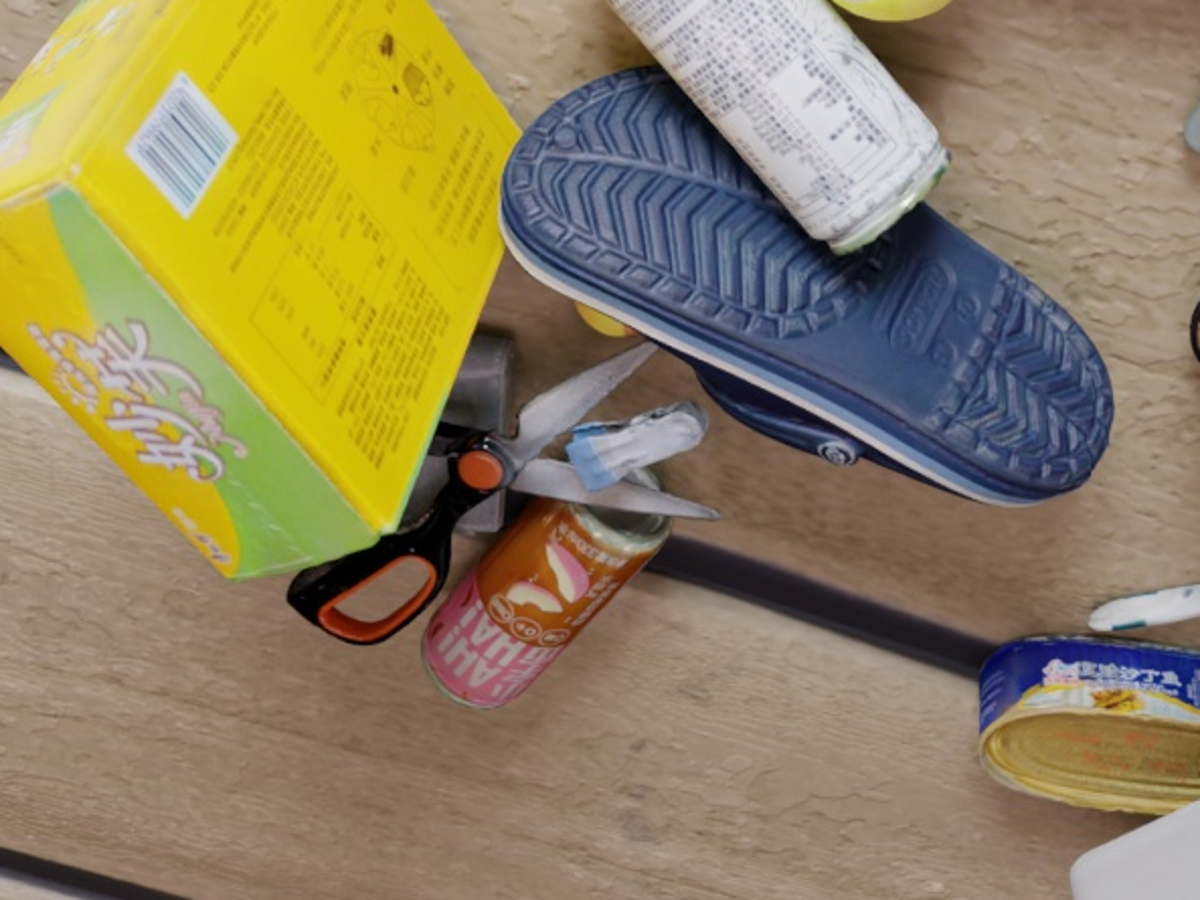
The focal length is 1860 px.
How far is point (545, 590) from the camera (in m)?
0.821
